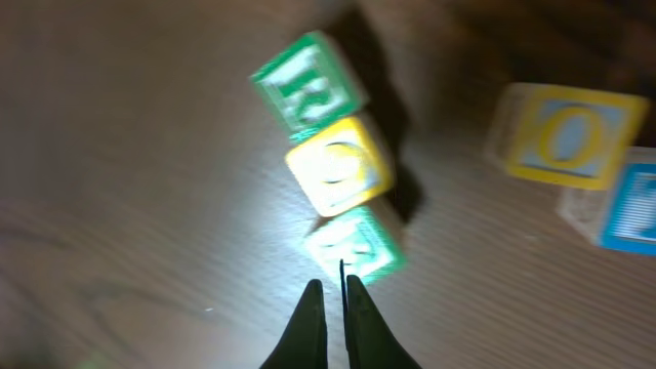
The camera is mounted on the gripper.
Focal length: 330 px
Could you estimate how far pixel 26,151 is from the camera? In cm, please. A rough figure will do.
I'd say 19cm.
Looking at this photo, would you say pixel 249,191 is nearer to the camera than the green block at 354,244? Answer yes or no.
no
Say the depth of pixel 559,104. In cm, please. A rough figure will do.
I'd say 10cm.
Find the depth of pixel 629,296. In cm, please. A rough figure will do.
That's 14cm.
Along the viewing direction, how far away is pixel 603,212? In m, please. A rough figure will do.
Around 0.11m.
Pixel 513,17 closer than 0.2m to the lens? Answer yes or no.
yes
